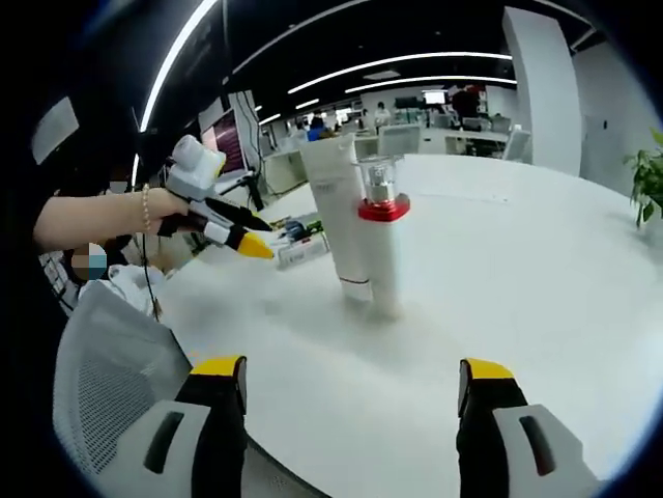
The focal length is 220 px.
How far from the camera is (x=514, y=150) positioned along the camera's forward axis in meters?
1.238

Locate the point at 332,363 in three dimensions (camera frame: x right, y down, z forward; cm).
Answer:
(-1.3, 10.6, 20.4)

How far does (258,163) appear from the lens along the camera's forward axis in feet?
2.220

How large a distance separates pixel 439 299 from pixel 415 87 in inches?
228.69

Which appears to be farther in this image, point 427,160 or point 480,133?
point 480,133

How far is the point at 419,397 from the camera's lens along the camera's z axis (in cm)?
15.4

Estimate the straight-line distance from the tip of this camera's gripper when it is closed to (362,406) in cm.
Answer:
8.1

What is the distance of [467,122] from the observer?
2320mm

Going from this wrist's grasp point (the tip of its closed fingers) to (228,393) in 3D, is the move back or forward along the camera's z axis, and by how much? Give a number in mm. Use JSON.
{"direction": "back", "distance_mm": 62}

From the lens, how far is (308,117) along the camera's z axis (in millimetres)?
4633

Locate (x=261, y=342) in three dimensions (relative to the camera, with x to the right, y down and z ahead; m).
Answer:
(-0.102, 0.104, 0.242)

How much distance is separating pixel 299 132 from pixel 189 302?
10.956 feet

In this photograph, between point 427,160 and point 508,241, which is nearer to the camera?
point 508,241

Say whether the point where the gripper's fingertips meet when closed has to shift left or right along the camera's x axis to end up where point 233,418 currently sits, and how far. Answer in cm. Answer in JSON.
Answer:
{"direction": "left", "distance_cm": 5.3}

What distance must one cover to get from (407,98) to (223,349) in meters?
5.884

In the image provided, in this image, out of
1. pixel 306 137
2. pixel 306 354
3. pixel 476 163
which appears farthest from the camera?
pixel 306 137

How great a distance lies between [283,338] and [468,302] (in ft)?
0.738

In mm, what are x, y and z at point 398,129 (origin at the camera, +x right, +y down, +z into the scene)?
(453, -1095, 1573)

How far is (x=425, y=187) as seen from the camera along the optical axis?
1.847 feet

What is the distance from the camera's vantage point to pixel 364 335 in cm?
22.5

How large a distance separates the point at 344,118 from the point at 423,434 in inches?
236.89

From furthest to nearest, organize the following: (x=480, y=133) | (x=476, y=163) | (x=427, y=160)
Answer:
(x=480, y=133)
(x=427, y=160)
(x=476, y=163)

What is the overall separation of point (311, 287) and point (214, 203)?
0.196 meters

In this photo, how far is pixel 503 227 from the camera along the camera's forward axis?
1.074ft

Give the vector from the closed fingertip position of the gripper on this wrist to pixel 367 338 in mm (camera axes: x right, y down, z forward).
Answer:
(13, 30, 93)

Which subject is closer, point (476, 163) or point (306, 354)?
point (306, 354)

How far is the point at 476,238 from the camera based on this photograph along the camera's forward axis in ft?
1.056
